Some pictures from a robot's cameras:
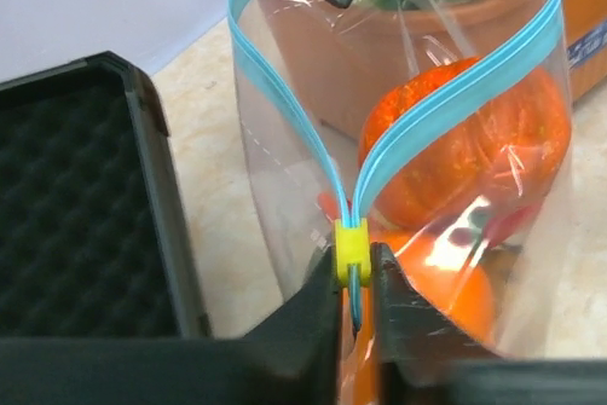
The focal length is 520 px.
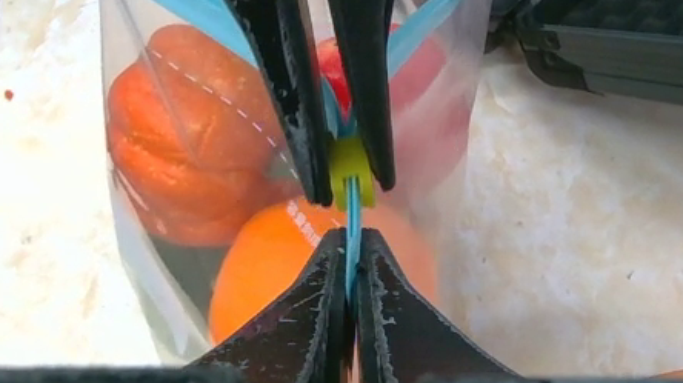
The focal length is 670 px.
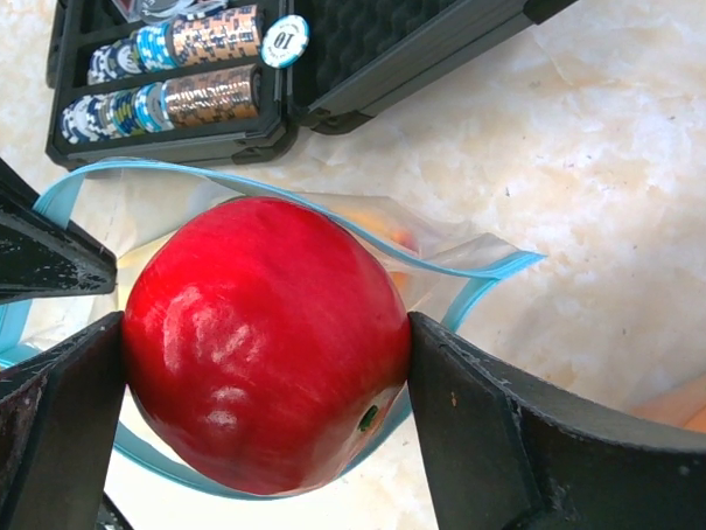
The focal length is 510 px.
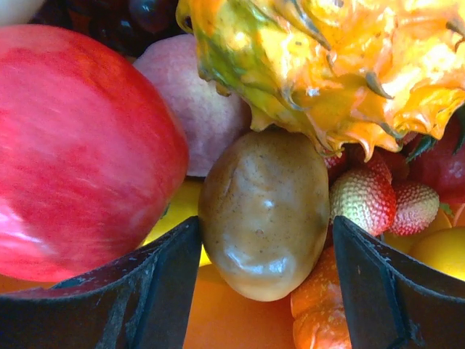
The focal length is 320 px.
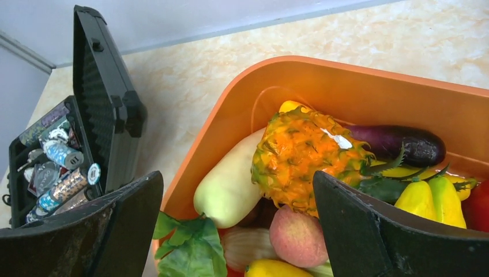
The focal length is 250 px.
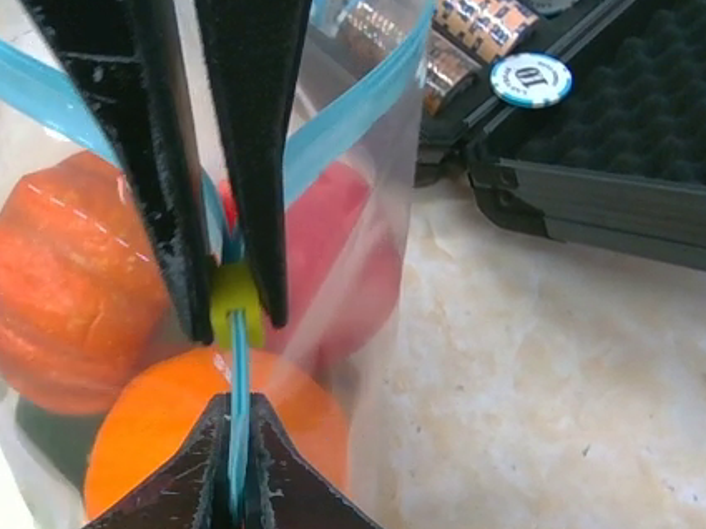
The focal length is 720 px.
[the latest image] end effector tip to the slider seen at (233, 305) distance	1.6 inches
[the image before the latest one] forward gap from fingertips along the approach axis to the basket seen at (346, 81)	5.5 inches
